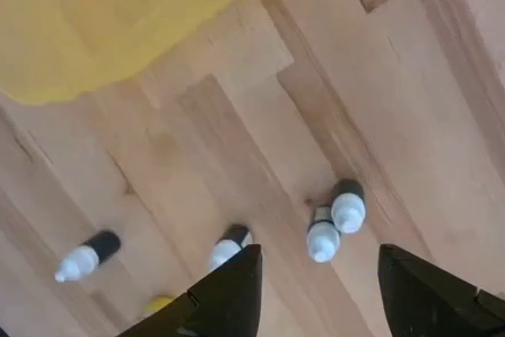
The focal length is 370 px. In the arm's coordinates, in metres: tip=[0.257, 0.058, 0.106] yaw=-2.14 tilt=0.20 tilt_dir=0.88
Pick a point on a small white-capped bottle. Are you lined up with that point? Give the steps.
Small white-capped bottle: pixel (348, 202)
Where the gripper would land: (349, 171)
Offset right in the image ≈ 0.001 m
Offset up in the image ≈ -0.009 m
Image right, in the arm's axes = (cos(yaw), sin(yaw)) = (cos(-2.14), sin(-2.14)) = (-0.539, -0.842)
Image up, in the arm's axes = (-sin(yaw), cos(yaw)) = (0.842, -0.539)
Move = offset right × image right + offset up × image up = 0.001 × (-0.539, -0.842) + (-0.009) × (0.842, -0.539) = (-0.008, 0.004) m
New position = tip + move = (0.257, 0.058) + (-0.008, 0.004) = (0.249, 0.062) m
Distance to move = √((-0.008)² + 0.004²) = 0.009 m
Lined up (within 0.02 m)? 0.009 < 0.02, so yes
